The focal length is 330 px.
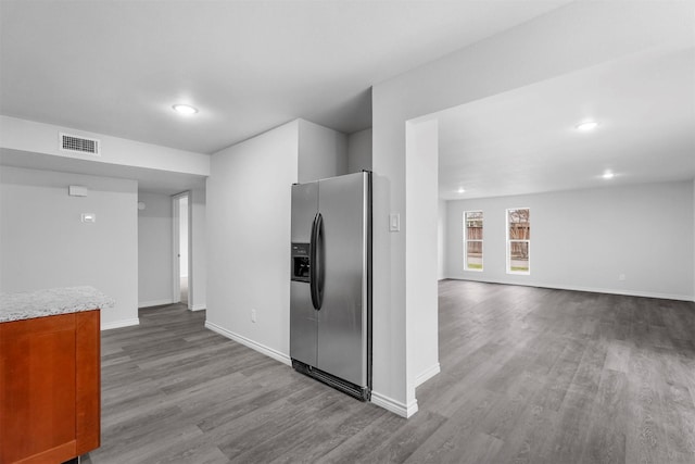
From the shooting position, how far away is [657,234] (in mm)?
7191

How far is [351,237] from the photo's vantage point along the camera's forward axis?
2768 mm

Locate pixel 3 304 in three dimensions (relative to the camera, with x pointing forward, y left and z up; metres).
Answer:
(1.82, 1.92, -0.41)

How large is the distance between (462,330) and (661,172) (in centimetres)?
504

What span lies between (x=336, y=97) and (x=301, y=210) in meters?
1.10

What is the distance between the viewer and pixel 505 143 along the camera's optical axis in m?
4.31

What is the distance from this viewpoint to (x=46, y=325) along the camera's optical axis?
6.00ft

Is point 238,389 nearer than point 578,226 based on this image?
Yes

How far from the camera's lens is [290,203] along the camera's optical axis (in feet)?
11.4

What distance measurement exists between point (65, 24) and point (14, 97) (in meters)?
1.54

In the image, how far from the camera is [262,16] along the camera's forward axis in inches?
71.5

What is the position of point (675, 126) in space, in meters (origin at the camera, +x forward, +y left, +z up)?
(3.58, -3.61, 1.16)

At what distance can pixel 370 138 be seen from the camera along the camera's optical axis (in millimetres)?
3740

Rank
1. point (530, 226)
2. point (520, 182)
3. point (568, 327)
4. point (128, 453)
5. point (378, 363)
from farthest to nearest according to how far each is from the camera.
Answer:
1. point (530, 226)
2. point (520, 182)
3. point (568, 327)
4. point (378, 363)
5. point (128, 453)

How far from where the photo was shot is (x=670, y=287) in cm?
708

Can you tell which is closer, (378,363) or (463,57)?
(463,57)

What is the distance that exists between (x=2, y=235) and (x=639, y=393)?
22.9 feet

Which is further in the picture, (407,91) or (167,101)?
(167,101)

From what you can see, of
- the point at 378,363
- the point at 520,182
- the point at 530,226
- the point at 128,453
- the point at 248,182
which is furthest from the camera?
the point at 530,226

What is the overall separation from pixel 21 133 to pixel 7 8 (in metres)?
2.15

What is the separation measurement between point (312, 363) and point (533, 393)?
1.96 metres

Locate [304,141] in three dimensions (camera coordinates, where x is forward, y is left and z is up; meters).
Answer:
(3.45, 0.45, 0.95)

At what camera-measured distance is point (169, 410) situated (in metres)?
2.54
